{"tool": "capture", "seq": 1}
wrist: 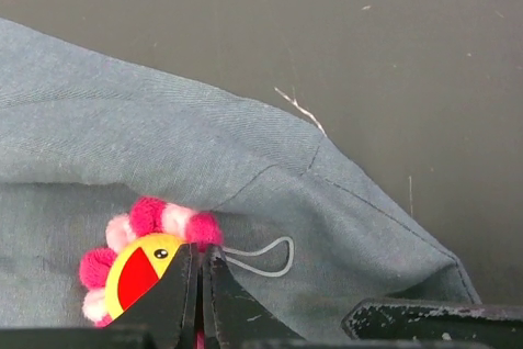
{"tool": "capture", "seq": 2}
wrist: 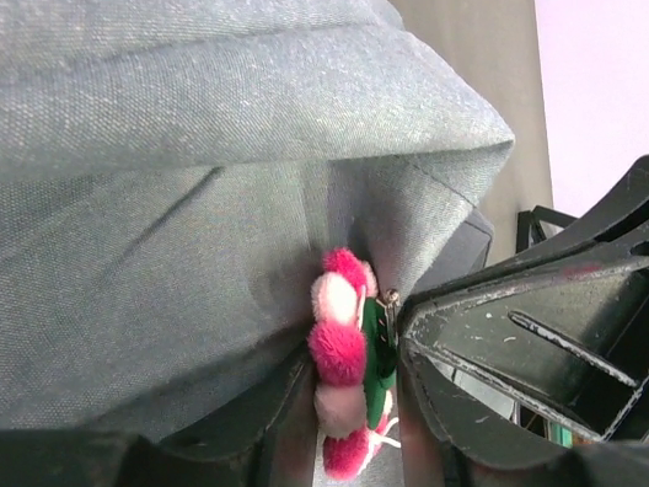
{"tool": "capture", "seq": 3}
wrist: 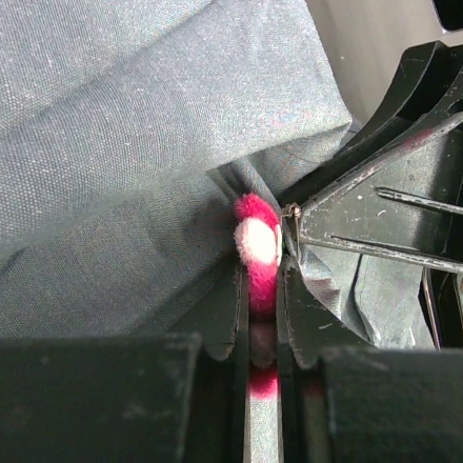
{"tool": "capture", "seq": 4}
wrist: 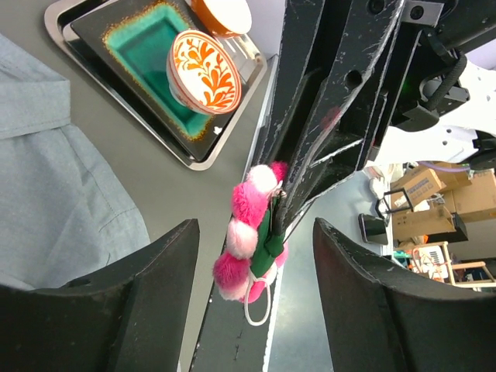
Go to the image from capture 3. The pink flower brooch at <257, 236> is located 26 millimeters from the end effector's fingertips.
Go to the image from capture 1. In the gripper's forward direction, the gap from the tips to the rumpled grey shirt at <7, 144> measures 28 millimeters.
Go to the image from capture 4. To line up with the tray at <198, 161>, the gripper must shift left.
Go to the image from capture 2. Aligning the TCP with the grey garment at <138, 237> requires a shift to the left.
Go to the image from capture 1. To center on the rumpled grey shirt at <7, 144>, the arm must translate left.
